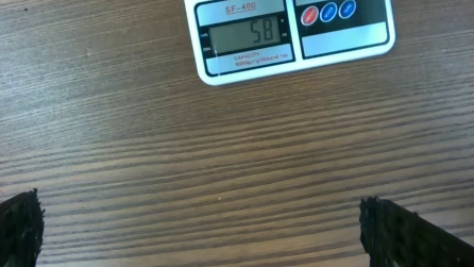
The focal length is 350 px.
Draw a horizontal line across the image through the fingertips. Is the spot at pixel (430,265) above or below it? Below
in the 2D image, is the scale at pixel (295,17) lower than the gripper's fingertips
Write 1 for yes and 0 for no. 0
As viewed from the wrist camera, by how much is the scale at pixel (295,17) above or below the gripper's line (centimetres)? Up: 0.9 cm
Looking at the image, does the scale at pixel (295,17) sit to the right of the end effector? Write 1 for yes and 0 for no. 1
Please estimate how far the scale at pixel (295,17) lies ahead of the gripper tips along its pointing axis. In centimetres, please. Roughly 18.4 cm
